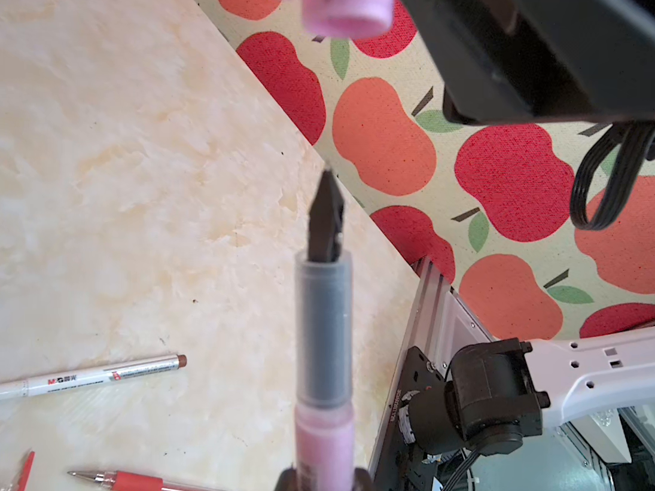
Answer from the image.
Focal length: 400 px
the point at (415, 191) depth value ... 661 millimetres
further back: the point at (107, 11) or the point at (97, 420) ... The point at (107, 11)
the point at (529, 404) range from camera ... 348 millimetres
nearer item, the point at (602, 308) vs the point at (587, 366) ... The point at (587, 366)
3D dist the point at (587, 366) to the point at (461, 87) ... 340 millimetres
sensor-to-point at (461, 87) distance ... 101 millimetres
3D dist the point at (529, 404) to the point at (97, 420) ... 337 millimetres
